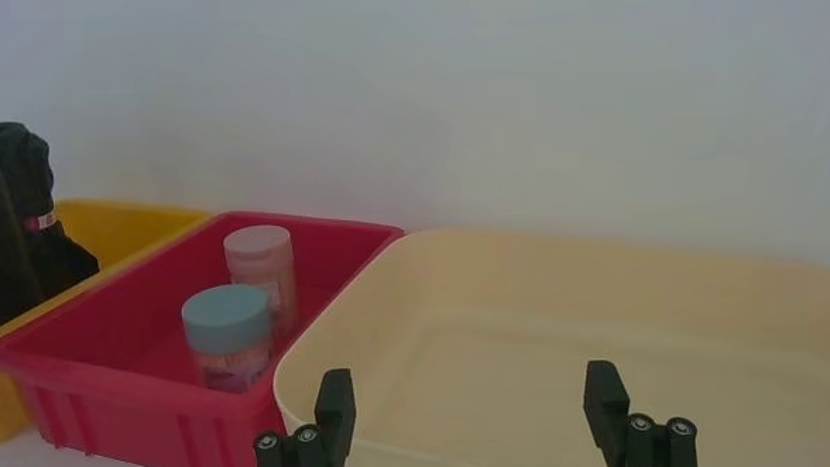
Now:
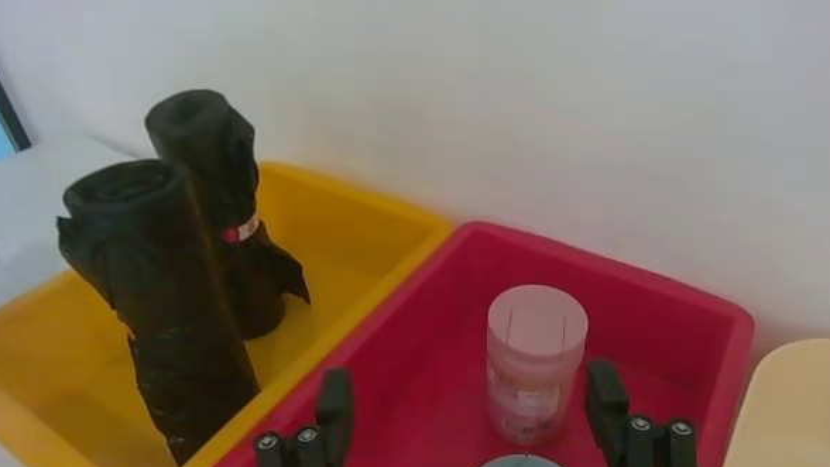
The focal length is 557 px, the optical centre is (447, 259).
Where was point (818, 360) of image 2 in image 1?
[434, 244]
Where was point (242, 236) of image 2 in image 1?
[41, 225]
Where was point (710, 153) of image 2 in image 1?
[352, 133]
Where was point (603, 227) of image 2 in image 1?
[310, 197]
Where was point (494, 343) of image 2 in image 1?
[227, 255]
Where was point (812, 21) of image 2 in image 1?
[373, 52]
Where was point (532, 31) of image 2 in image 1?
[240, 75]
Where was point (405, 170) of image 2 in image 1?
[177, 186]
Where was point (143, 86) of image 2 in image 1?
out of view
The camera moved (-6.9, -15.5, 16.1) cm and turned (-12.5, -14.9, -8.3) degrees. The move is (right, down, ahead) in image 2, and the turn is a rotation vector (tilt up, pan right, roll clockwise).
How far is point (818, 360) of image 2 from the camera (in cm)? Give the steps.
Same point in image 1: (434, 244)
Lens distortion: small
Corrected for the turn = (434, 244) rotated by (12.5, 14.9, 8.3) degrees = (595, 126)
Shift in y = 126 - 360 = -234 px
Pixels from centre = 126 - 259 = -133 px
Depth = (focal length * move down - pixels from centre * move ahead) / shift = (557 * (-15.5) - (-133) * 16.1) / (-234) = (-8633.5 - (-2141.3)) / (-234) = -6492.2 / (-234) = 27.7 cm
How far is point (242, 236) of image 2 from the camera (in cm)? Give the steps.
Same point in image 1: (41, 225)
Lens distortion: small
Corrected for the turn = (41, 225) rotated by (12.5, 14.9, 8.3) degrees = (235, 68)
Shift in y = 68 - 236 = -168 px
Pixels from centre = 68 - 259 = -191 px
Depth = (focal length * move down - pixels from centre * move ahead) / shift = (557 * (-15.5) - (-191) * 16.1) / (-168) = (-8633.5 - (-3075.1)) / (-168) = -5558.4 / (-168) = 33.1 cm
